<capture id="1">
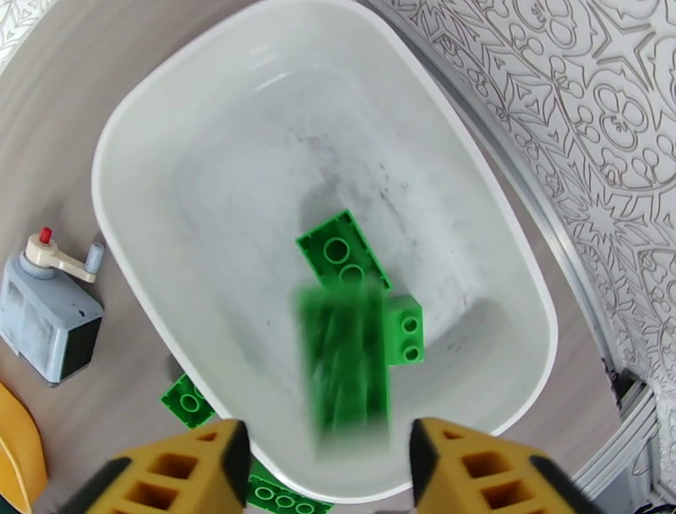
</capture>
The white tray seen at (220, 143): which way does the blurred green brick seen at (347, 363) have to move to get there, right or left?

Left.

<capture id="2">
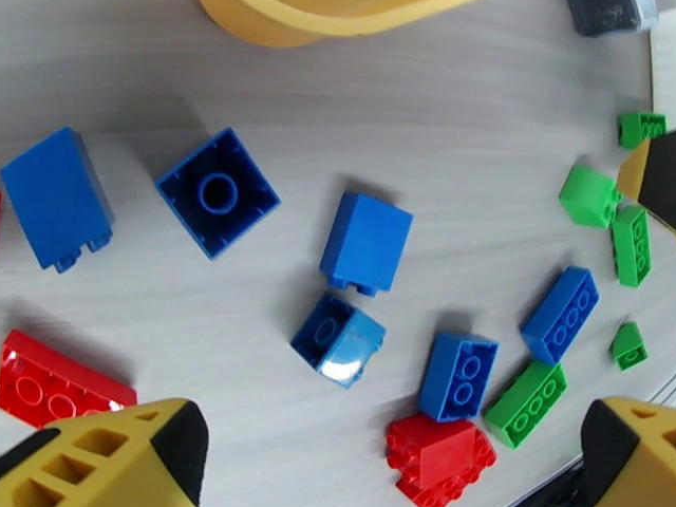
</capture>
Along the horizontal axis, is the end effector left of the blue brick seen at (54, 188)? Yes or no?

No.

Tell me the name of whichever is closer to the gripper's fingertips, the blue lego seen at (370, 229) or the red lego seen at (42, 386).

The blue lego.

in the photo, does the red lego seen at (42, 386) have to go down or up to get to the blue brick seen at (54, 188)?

Up.

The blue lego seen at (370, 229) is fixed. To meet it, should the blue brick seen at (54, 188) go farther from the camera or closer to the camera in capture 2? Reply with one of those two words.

Farther.

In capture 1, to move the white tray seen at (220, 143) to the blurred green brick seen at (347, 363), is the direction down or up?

Down.

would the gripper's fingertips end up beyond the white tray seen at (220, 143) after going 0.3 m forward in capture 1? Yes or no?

Yes.

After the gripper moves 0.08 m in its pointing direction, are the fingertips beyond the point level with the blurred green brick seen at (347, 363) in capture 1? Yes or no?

Yes.

